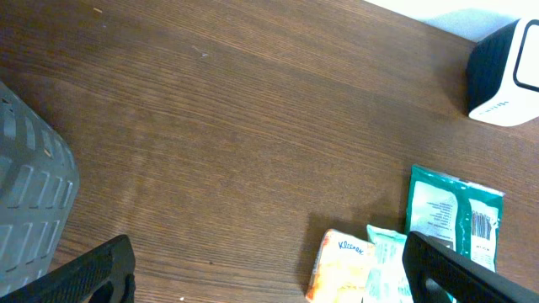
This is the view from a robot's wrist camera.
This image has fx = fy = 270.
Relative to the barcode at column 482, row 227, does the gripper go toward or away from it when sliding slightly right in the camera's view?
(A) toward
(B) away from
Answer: (A) toward
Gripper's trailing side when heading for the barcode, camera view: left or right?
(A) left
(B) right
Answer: (A) left
